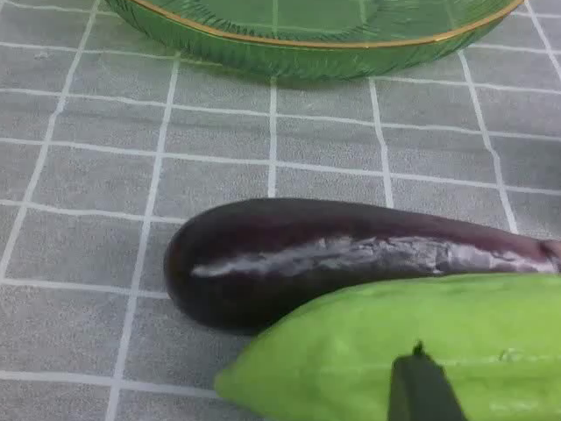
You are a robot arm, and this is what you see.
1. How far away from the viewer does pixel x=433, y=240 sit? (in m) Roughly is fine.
0.25 metres
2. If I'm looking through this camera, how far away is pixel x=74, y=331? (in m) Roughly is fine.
0.26 metres
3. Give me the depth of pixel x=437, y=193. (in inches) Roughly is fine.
13 inches
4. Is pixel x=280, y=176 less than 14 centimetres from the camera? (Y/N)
N
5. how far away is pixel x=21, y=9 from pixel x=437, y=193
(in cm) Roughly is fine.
24 centimetres
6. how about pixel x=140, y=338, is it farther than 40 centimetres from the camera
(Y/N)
N
